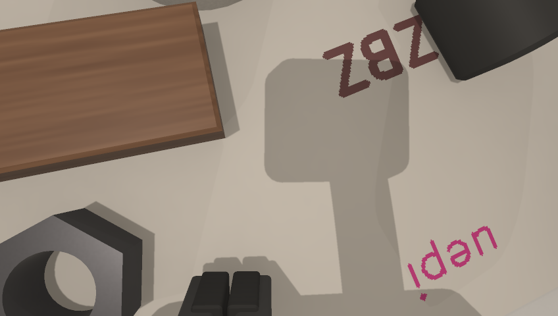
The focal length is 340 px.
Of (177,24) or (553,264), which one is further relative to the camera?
(553,264)

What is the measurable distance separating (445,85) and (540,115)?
0.035 metres

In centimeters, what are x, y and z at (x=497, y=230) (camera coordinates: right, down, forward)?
(7.1, 2.4, 11.1)

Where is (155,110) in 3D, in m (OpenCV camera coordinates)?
(-0.029, -0.011, 0.081)

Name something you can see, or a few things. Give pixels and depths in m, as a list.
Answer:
- block (104, 89): 0.080 m
- nut (80, 240): 0.081 m

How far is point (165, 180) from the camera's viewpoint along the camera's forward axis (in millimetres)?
100

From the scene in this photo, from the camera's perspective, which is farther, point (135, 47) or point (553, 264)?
point (553, 264)

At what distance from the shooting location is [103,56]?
0.081m

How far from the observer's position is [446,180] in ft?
0.361

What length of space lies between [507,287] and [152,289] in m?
0.111

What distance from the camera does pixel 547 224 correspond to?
11.3 cm

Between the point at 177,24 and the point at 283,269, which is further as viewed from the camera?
the point at 283,269

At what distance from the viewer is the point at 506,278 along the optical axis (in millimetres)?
111

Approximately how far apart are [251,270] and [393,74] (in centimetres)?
7.5

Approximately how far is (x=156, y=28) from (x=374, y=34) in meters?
0.066

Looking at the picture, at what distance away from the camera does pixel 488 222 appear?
11.1 centimetres

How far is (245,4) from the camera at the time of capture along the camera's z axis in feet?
0.345

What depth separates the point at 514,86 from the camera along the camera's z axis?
114mm
